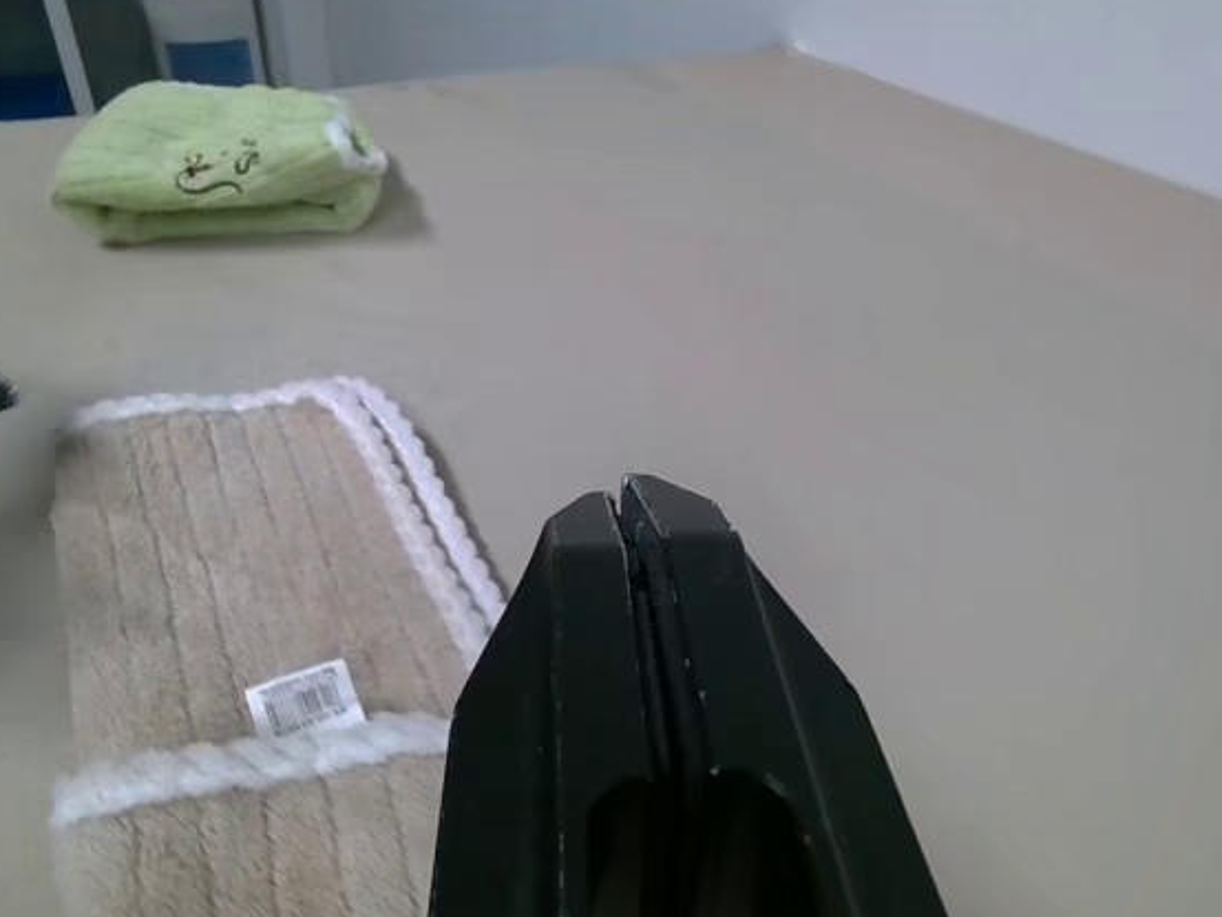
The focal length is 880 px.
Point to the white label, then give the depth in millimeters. [303, 703], 214 mm
